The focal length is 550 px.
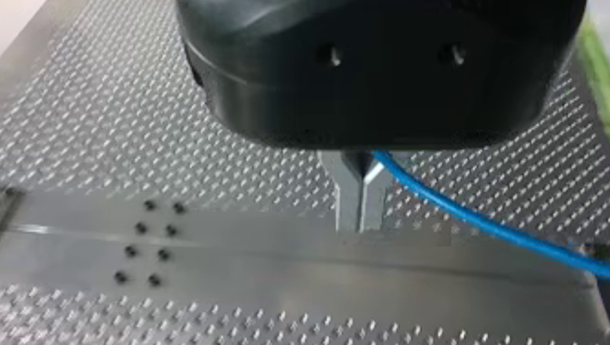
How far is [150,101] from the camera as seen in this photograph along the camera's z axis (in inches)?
27.25

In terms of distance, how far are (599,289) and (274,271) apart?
0.311 metres

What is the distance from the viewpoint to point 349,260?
1.759 ft

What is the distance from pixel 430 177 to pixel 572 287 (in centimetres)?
18.4

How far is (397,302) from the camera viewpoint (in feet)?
1.657

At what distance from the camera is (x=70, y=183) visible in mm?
588

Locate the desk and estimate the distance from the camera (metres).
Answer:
(108, 137), 0.641 metres

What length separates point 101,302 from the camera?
490 millimetres

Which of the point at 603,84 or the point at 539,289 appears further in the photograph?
the point at 603,84

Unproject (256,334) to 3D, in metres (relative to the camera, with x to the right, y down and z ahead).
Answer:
(-0.042, 0.141, 0.477)

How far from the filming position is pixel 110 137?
2.103 ft

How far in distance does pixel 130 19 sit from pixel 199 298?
496 mm

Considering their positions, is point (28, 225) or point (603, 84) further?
point (603, 84)

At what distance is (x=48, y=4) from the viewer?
2.750 feet

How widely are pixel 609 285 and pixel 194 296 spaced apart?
39.3 centimetres

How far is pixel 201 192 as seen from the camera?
1.933 ft

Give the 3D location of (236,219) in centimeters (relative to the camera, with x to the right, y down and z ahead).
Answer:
(-7.0, 4.8, 56.5)

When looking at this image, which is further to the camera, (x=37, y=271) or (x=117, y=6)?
(x=117, y=6)
